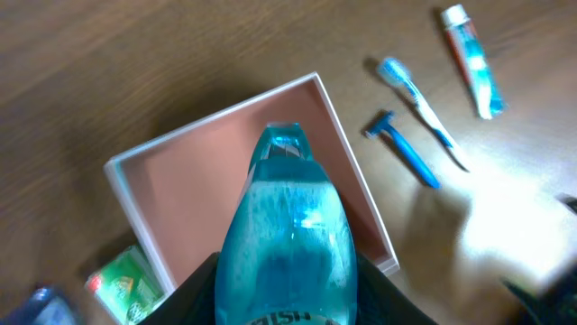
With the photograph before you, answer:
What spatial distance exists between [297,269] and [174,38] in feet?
1.10

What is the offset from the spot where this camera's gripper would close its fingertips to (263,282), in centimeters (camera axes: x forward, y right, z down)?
(-2.5, -0.6, -0.5)

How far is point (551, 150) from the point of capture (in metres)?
0.40

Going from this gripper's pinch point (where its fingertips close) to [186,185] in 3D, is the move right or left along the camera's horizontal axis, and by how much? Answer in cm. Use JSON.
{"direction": "left", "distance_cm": 11.7}

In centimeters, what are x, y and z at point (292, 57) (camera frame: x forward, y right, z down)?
(34.8, 0.2, -12.6)

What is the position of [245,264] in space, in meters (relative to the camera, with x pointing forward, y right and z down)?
(0.073, -0.011, 0.025)

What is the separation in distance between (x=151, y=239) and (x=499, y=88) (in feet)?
1.49

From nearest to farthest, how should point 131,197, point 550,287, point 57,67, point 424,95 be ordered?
point 131,197
point 57,67
point 424,95
point 550,287

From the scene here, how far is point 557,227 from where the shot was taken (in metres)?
0.41

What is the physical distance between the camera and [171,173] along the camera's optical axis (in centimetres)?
32.9

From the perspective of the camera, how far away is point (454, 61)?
0.38m

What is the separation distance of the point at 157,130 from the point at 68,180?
10.7 centimetres

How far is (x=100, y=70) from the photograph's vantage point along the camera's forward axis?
12.51 inches

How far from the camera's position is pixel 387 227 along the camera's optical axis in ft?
1.21

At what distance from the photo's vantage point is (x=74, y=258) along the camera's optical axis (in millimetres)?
317

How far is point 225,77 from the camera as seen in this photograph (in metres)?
0.34

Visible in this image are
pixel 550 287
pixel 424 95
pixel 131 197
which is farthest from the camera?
pixel 550 287

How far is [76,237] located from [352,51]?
381 millimetres

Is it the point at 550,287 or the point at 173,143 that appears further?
the point at 550,287

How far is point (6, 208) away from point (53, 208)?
0.04m

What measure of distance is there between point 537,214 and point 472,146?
139 mm

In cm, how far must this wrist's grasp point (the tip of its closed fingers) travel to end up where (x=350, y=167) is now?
19.5

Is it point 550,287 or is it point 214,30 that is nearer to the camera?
point 214,30

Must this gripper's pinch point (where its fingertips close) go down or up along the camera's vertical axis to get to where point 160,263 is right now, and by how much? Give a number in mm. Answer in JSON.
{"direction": "down", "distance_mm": 51}

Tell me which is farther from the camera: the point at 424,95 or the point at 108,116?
the point at 424,95

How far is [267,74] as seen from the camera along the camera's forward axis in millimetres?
344

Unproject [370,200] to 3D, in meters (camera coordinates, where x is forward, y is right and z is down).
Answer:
(0.270, 0.074, 0.035)
